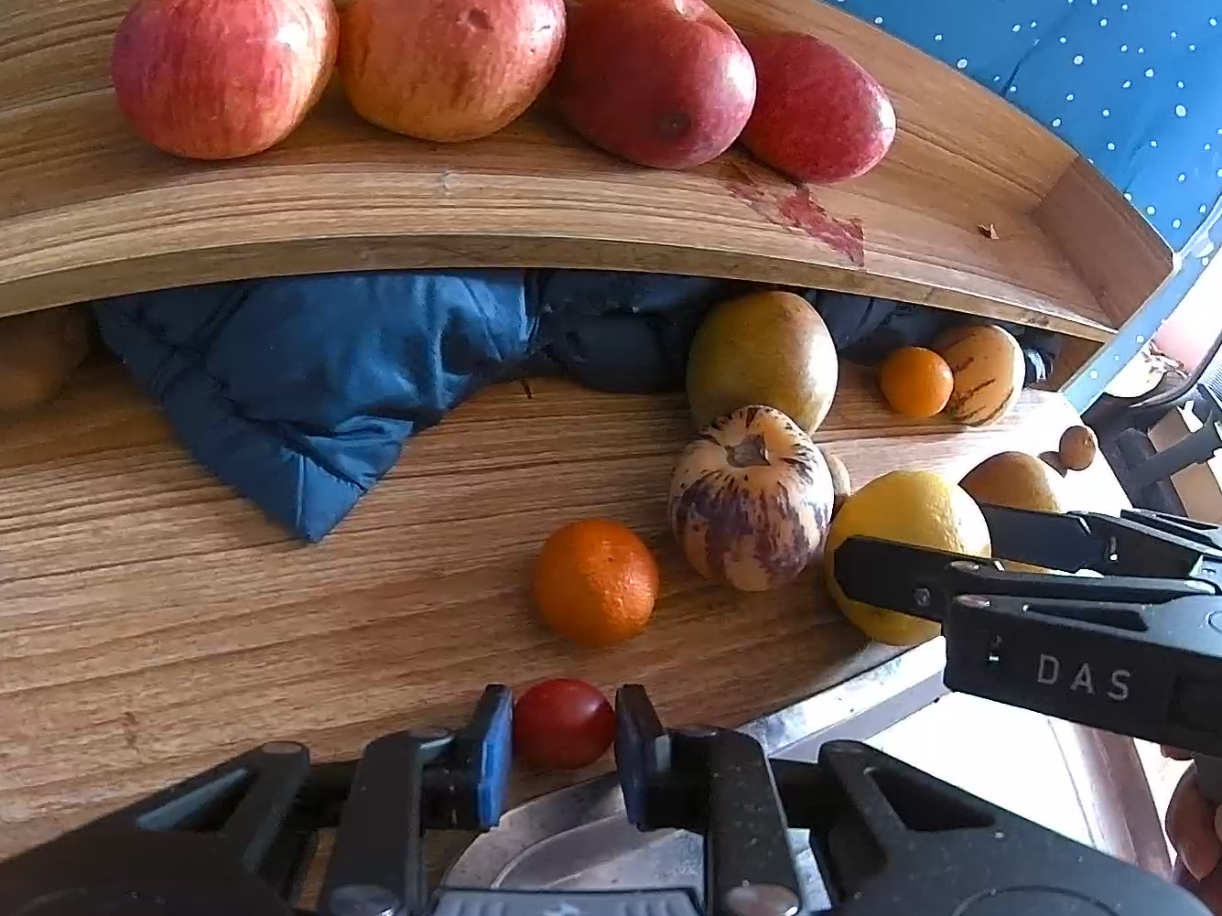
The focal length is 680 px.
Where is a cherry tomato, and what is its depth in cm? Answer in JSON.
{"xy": [563, 722], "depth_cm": 15.1}
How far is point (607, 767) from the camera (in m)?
0.16
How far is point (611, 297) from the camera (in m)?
0.20
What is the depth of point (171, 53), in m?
0.11
